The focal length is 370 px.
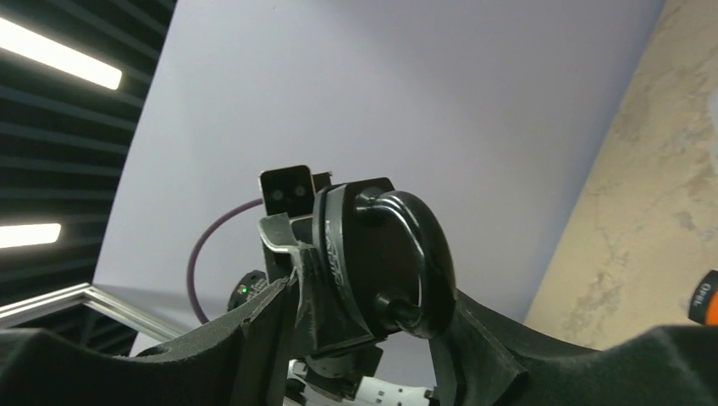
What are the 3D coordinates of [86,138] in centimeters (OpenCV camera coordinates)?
(-172.0, -42.9, 223.7)

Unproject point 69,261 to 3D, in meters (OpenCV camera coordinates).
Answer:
(-2.031, 0.370, 2.490)

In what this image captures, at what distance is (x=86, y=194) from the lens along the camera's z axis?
2.408m

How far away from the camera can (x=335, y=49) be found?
0.745 meters

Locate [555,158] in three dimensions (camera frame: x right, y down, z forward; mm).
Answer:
(356, -93, 687)

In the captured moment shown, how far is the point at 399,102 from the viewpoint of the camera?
0.730 metres

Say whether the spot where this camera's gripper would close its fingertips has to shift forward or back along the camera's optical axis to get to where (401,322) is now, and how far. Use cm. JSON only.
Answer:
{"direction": "back", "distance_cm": 3.8}

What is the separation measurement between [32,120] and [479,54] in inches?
92.64

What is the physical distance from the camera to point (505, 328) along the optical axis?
0.083 meters

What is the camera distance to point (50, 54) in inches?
67.95

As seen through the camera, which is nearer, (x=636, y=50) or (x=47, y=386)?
(x=47, y=386)

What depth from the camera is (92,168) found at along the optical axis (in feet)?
7.726

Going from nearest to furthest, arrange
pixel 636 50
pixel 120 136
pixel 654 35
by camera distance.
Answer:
pixel 654 35, pixel 636 50, pixel 120 136

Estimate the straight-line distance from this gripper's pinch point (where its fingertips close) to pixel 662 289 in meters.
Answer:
0.386

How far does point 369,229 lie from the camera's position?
121mm

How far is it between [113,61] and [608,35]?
8.441 feet

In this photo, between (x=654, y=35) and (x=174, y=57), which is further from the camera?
(x=174, y=57)

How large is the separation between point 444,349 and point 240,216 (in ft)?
2.476

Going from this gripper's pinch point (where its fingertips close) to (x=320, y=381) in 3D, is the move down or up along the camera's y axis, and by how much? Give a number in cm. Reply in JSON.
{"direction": "down", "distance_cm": 13.1}

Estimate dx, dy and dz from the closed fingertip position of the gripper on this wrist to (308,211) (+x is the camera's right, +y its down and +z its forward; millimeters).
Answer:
(-45, -23, 152)

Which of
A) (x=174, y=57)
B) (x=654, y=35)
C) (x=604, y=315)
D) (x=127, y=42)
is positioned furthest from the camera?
(x=127, y=42)

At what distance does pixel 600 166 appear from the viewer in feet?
2.044

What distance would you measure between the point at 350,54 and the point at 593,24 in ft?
1.496

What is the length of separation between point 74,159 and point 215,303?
6.812 ft

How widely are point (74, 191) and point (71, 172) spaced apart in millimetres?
142

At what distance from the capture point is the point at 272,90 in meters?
0.771

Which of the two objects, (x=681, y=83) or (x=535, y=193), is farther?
(x=535, y=193)
